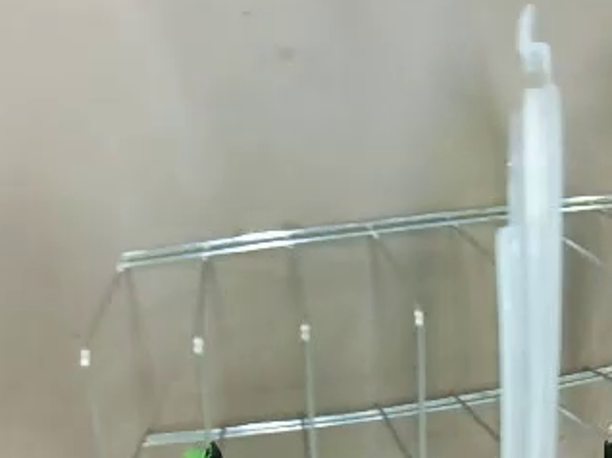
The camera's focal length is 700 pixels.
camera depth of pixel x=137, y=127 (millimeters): 301
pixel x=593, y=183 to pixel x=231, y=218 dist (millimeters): 174
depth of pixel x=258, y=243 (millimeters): 311
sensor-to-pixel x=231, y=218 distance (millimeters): 310
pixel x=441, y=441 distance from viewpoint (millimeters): 333
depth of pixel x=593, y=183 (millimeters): 320
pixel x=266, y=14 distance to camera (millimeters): 298
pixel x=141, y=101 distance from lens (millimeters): 300
